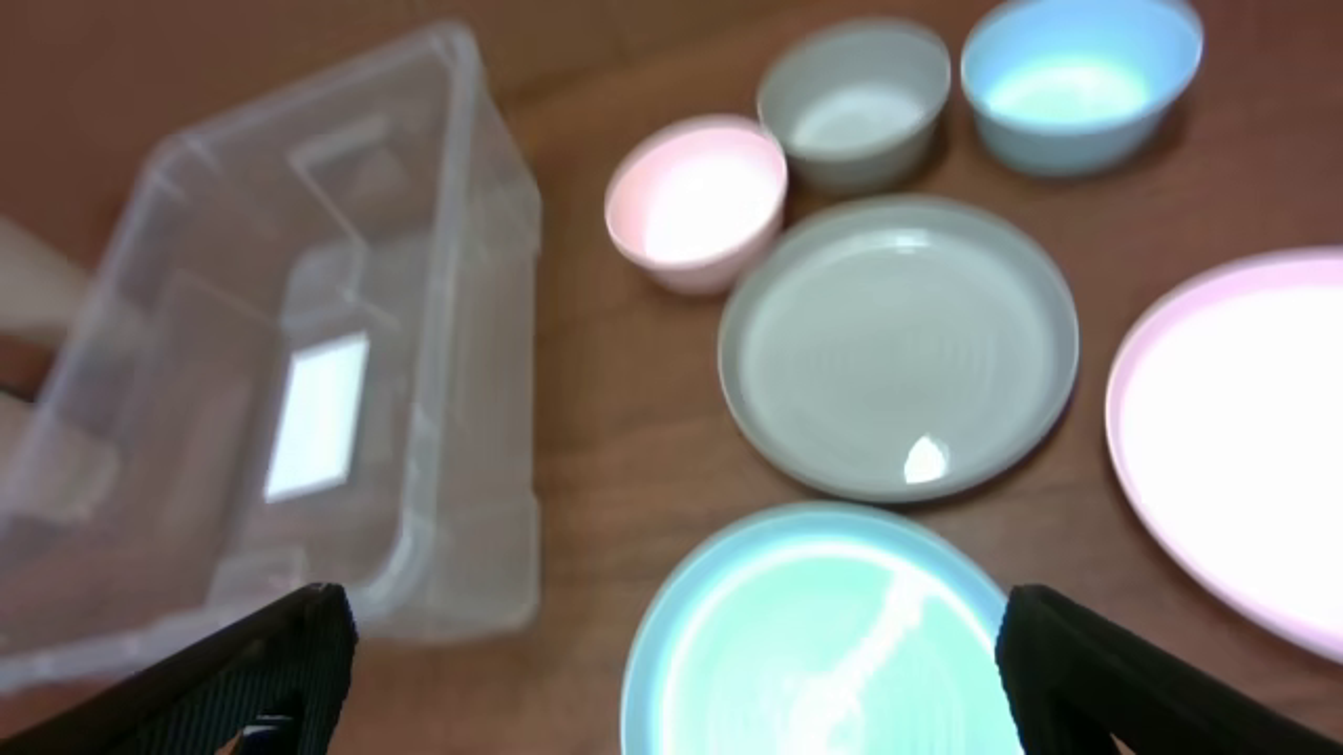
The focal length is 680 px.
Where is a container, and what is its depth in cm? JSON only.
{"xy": [305, 401], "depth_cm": 51.6}
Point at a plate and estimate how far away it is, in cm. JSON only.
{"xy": [897, 336], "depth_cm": 39.0}
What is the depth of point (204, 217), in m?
0.52
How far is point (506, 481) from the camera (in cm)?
37.6
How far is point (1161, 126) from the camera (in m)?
0.40
